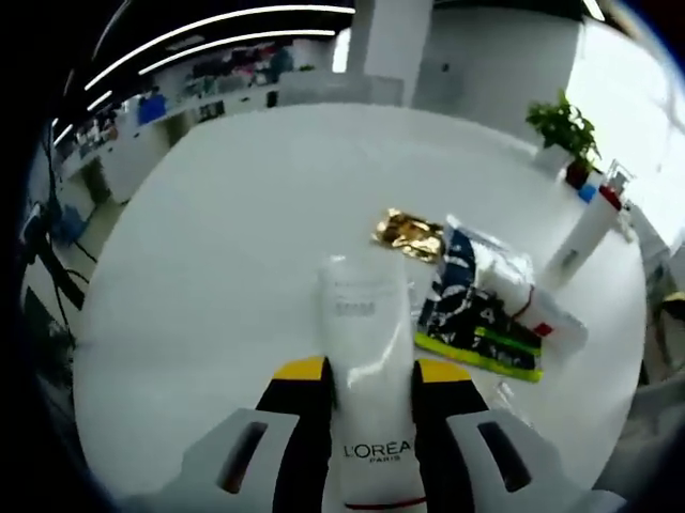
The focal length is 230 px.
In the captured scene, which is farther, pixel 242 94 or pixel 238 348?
pixel 242 94

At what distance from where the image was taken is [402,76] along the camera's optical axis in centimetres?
194.1

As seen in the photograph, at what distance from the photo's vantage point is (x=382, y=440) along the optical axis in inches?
3.19

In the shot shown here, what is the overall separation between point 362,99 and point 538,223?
0.98 meters

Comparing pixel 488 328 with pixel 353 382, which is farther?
pixel 488 328

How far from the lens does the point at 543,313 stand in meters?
0.14

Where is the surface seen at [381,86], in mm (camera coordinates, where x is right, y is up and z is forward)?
(142, 1522, 1513)

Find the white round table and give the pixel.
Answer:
(214, 246)

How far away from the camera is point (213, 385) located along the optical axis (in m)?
0.10

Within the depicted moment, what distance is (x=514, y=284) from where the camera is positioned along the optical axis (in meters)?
0.15

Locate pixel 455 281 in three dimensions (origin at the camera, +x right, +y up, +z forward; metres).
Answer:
(0.077, -0.016, 0.184)

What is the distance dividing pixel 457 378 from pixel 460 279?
0.12m

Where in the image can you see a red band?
[524,308]

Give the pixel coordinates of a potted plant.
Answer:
[562, 128]

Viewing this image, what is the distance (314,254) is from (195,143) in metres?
0.53

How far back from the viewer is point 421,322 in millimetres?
156

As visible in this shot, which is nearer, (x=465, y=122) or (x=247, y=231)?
(x=247, y=231)

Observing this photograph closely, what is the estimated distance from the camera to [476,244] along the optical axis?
22.5cm

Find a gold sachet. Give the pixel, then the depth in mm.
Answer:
(410, 233), 223 mm

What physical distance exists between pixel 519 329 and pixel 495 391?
6.2 cm

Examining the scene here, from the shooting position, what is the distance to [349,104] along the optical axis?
2.573 ft
